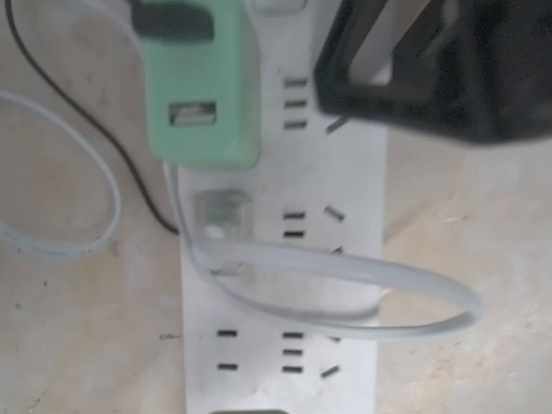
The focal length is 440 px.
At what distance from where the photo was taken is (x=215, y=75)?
0.342 ft

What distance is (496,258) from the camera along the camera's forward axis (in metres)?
0.18

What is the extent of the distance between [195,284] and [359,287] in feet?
0.21

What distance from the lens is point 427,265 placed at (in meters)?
0.18

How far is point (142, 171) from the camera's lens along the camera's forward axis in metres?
0.18

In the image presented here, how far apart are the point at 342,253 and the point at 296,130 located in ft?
0.14

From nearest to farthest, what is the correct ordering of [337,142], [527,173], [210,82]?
[210,82], [337,142], [527,173]

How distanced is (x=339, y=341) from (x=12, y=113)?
6.52 inches

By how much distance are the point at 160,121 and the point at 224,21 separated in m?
0.03

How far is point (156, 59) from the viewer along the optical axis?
104 mm

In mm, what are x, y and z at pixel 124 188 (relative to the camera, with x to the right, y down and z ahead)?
(-66, -7, 185)

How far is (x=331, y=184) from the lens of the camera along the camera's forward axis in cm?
15.5

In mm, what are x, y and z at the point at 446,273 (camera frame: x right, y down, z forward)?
(66, 25, 178)

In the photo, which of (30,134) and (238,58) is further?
(30,134)

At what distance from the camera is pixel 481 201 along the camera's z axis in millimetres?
176

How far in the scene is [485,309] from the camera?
17.8cm

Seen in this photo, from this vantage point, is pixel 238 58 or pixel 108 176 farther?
pixel 108 176

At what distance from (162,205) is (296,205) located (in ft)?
0.20

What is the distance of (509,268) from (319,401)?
0.09 metres

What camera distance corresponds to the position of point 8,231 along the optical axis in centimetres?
18.8

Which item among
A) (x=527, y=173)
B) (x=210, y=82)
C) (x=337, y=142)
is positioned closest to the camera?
(x=210, y=82)

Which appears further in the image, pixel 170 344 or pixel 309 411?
pixel 170 344

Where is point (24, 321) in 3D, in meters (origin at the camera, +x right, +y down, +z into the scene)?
(-0.121, 0.051, 0.193)
